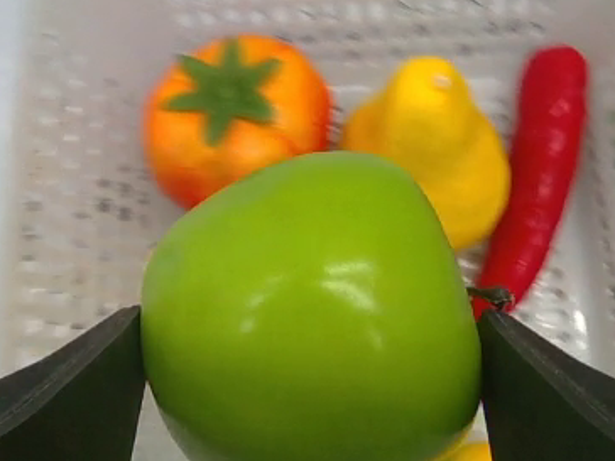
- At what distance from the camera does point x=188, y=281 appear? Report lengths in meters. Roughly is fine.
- 0.12 metres
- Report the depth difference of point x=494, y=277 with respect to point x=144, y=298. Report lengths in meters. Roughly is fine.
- 0.14 metres
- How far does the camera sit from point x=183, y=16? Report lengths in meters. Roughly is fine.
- 0.28 metres
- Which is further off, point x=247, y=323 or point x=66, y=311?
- point x=66, y=311
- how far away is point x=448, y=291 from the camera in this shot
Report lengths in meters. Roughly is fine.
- 0.12 metres
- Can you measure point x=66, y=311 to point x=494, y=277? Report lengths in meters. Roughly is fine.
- 0.17 metres
